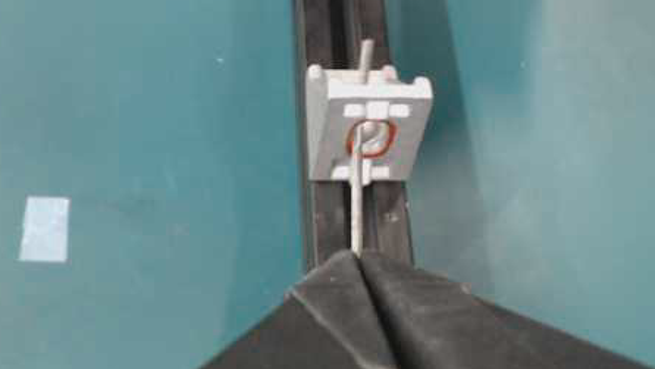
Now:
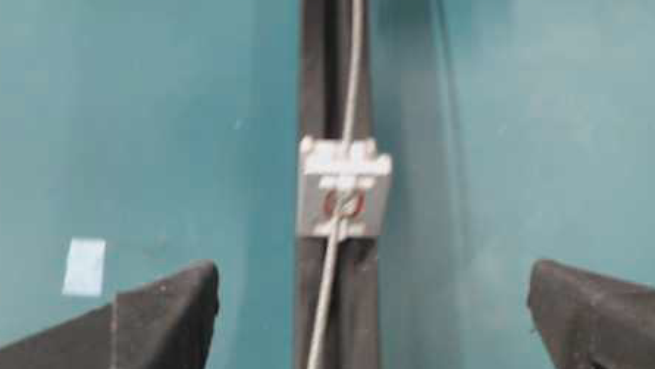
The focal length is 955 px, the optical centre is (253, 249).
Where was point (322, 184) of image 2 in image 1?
[347, 113]
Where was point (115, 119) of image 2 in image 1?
[74, 56]
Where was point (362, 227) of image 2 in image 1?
[388, 168]
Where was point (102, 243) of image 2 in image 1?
[64, 201]
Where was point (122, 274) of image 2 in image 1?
[88, 235]
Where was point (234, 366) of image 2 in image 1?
[230, 343]
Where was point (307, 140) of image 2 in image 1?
[315, 69]
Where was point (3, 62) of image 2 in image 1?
out of view
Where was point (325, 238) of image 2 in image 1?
[346, 183]
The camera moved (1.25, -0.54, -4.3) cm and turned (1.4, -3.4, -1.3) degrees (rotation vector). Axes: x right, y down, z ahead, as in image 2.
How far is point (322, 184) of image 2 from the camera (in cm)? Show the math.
Match in image 1: (347, 113)
Lens distortion: small
Without the rotation = (347, 113) rotated by (-1.4, 3.4, 1.3) degrees = (407, 139)
Shift in x = 407 - 322 = 85 px
Pixels from centre = 407 - 253 = 154 px
Depth = (focal length * move right - pixels from centre * move ahead) / shift = (955 * 1.25 - 154 * (-4.3)) / 85 = (1193.75 - (-662.2)) / 85 = 1855.95 / 85 = 21.8 cm
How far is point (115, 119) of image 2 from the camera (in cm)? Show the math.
Match in image 1: (74, 56)
Lens distortion: small
Without the rotation = (74, 56) rotated by (-1.4, 3.4, 1.3) degrees = (137, 79)
Shift in y = 79 - 119 = -40 px
Pixels from centre = 79 - 249 = -170 px
Depth = (focal length * move down - pixels from centre * move ahead) / shift = (955 * (-0.54) - (-170) * (-4.3)) / (-40) = (-515.7 - 731) / (-40) = -1246.7 / (-40) = 31.2 cm
